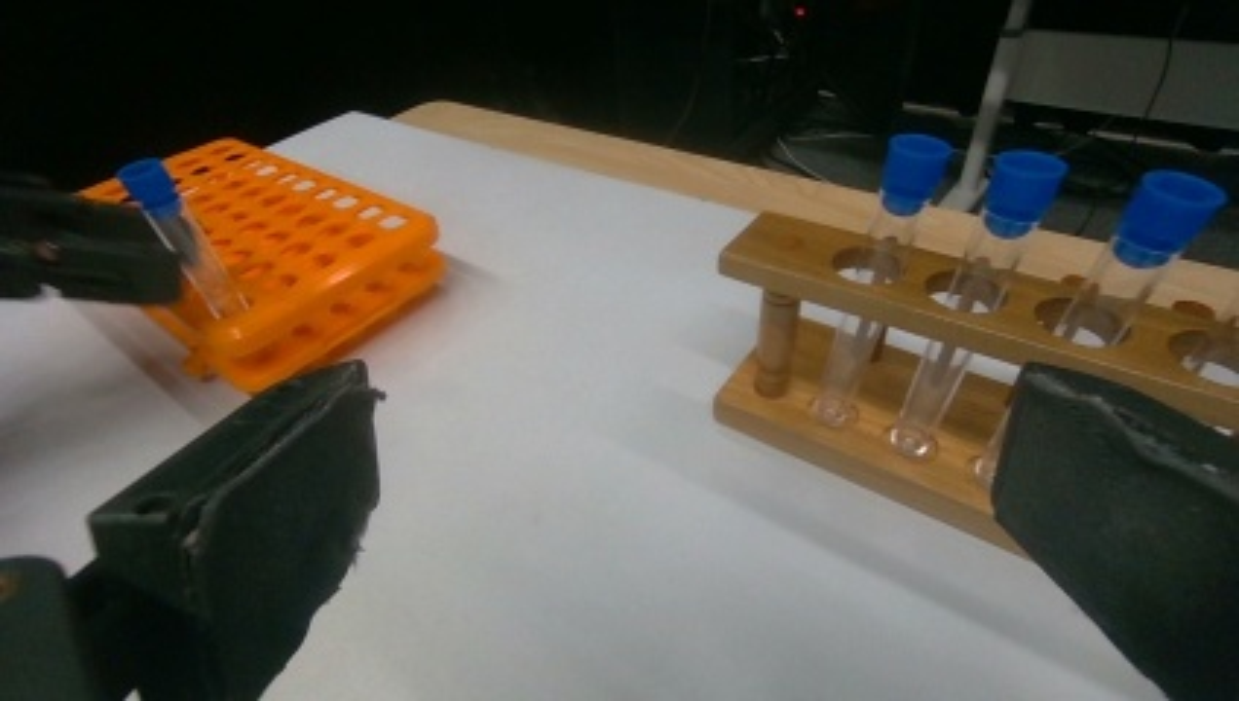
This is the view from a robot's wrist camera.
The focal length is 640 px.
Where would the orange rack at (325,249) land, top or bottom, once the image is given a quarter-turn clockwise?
Top

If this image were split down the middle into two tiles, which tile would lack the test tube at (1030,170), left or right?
Left

